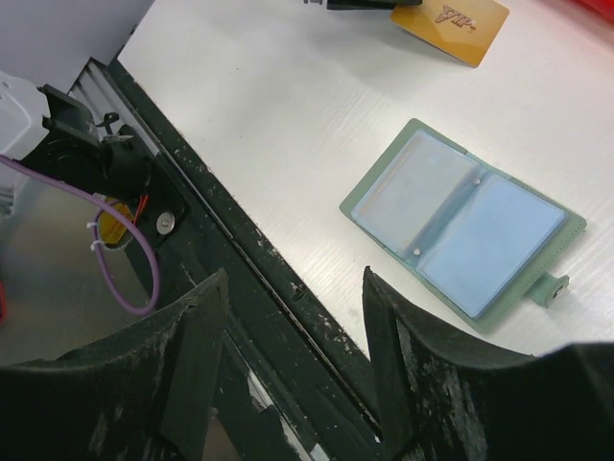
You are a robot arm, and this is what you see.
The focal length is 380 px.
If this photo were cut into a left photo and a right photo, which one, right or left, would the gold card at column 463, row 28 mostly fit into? Right
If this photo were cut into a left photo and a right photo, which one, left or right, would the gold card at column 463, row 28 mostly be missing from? Left
